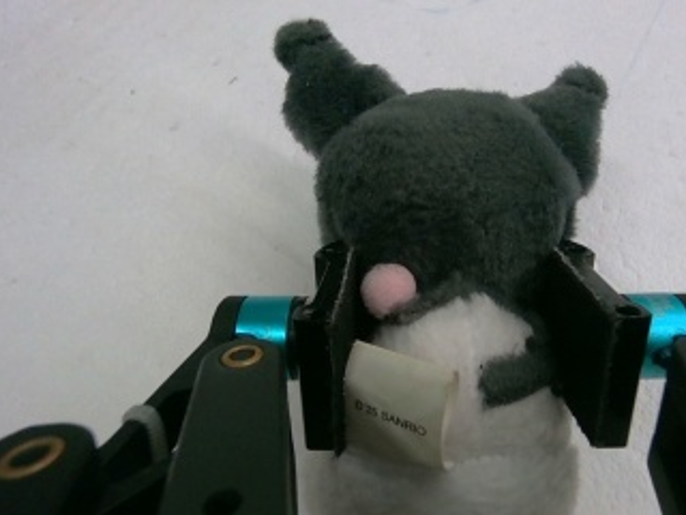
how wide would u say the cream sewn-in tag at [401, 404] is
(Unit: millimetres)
18 mm

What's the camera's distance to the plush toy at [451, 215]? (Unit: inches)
3.1 in

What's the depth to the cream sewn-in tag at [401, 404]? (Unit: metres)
0.072 m

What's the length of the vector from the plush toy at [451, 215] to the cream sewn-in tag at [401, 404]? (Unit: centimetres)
3.1 cm

